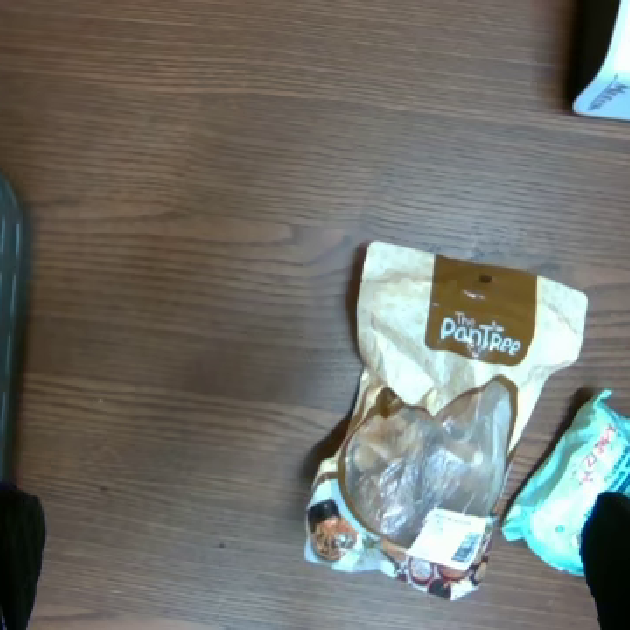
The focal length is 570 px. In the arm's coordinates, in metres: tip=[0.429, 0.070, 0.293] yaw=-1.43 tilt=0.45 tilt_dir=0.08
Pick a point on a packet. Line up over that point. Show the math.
Packet: at (468, 326)
Going straight down, the gripper lands at: (290, 362)
Offset right in the image ≈ 0.108 m
Offset up in the image ≈ 0.027 m
Image right, in the arm's axes = (cos(yaw), sin(yaw)) = (cos(-1.43), sin(-1.43)) = (0.140, -0.990)
Image up, in the arm's axes = (-sin(yaw), cos(yaw)) = (0.990, 0.140)
Move = offset right × image right + offset up × image up = 0.108 × (0.140, -0.990) + 0.027 × (0.990, 0.140) = (0.042, -0.103) m
Target = tip + move = (0.429, 0.070) + (0.042, -0.103) = (0.471, -0.033) m
Distance to move = √(0.042² + (-0.103)²) = 0.111 m
Lined up to begin with (within 0.02 m)? 0.111 ≥ 0.02, so no
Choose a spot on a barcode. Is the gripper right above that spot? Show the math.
Barcode: at (468, 548)
Going straight down, the gripper lands at: (290, 362)
Offset right in the image ≈ 0.118 m
Offset up in the image ≈ -0.119 m
Image right, in the arm's axes = (cos(yaw), sin(yaw)) = (cos(-1.43), sin(-1.43)) = (0.140, -0.990)
Image up, in the arm's axes = (-sin(yaw), cos(yaw)) = (0.990, 0.140)
Move = offset right × image right + offset up × image up = 0.118 × (0.140, -0.990) + (-0.119) × (0.990, 0.140) = (-0.101, -0.133) m
Target = tip + move = (0.429, 0.070) + (-0.101, -0.133) = (0.328, -0.063) m
Distance to move = √((-0.101)² + (-0.133)²) = 0.167 m
Lined up (within 0.02 m)? 0.167 ≥ 0.02, so no
